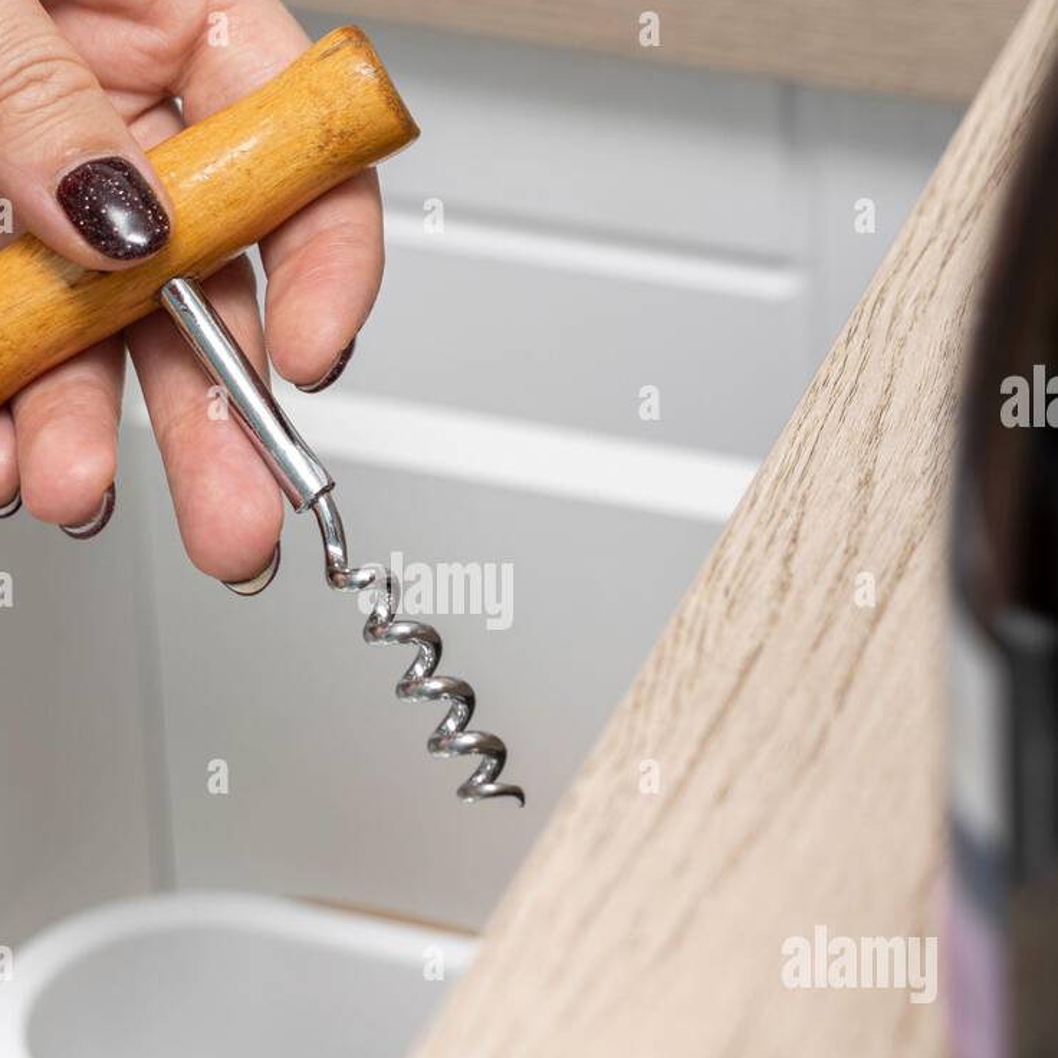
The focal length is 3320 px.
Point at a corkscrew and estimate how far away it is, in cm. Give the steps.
Location: (207, 232)
Edges: (154, 154), (483, 795)
Size in pixels = √((483 - 154)² + (795 - 154)²) = 721 px
Real size ≈ 10.4 cm
Depth = focal length × real size / size in pixels = 3320 × 10.4 / 721 = 47.9 cm
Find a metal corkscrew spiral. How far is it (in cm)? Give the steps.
Location: (335, 554)
Edges: (176, 278), (519, 801)
Size in pixels = √((519 - 176)² + (801 - 278)²) = 625 px
Real size ≈ 9.1 cm
Depth = focal length × real size / size in pixels = 3320 × 9.1 / 625 = 48.3 cm
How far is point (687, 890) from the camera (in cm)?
35.2
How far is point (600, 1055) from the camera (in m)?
0.34
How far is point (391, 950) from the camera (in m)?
0.59
